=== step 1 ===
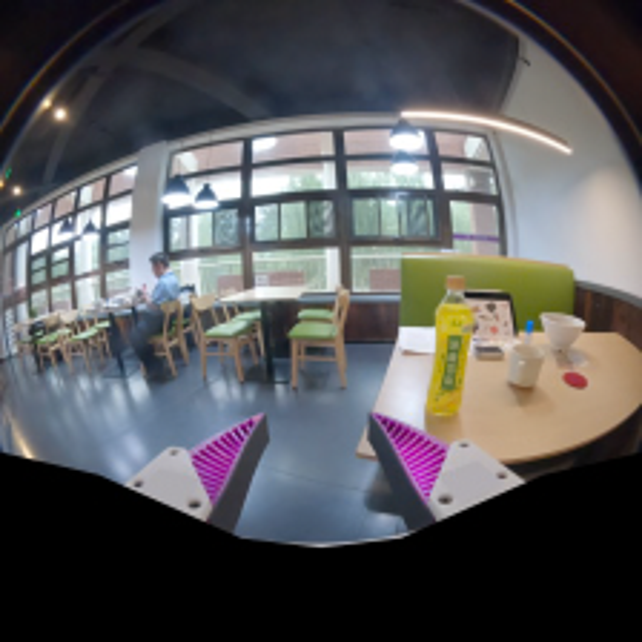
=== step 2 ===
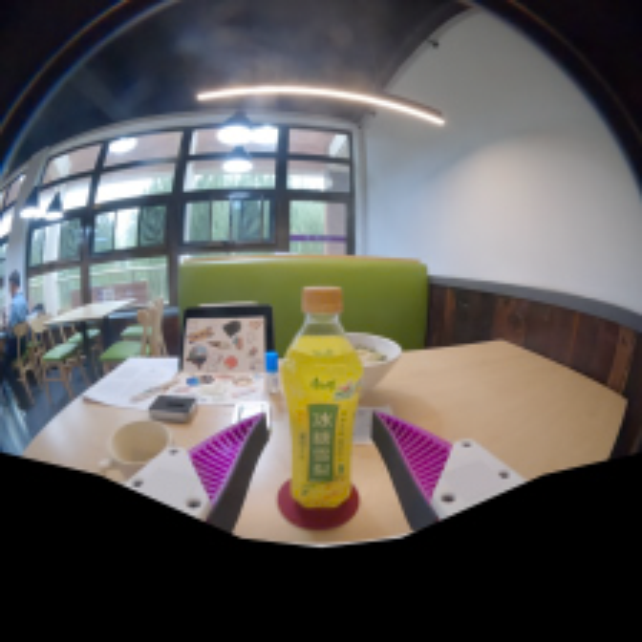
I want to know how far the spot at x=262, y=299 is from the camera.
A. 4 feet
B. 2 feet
A. 4 feet
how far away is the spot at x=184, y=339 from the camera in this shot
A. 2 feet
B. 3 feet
A. 2 feet
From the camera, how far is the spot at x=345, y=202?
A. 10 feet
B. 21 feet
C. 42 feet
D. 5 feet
A. 10 feet
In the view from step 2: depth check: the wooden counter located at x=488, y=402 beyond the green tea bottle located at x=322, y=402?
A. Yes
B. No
A. Yes
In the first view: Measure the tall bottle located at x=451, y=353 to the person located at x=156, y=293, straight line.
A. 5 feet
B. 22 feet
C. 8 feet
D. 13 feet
C. 8 feet
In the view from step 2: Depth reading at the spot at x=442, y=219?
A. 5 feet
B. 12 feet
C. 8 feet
A. 5 feet
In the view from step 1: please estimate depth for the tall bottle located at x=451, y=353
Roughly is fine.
1 foot
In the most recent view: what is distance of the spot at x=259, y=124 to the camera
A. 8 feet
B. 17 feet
A. 8 feet
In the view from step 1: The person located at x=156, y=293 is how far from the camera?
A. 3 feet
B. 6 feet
B. 6 feet
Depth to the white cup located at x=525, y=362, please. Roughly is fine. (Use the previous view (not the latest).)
1 foot
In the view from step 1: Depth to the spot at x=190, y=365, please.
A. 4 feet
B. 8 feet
B. 8 feet
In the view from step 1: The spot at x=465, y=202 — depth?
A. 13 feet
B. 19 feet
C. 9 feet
C. 9 feet
